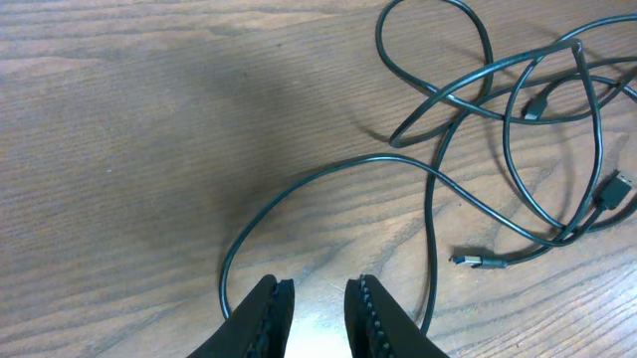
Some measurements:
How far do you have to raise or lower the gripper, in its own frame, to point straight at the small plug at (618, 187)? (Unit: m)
0.049 down
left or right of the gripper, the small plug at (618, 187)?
right
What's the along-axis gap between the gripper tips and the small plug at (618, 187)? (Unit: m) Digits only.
0.162
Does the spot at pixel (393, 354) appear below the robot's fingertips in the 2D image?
yes
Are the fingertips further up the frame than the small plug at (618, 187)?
no
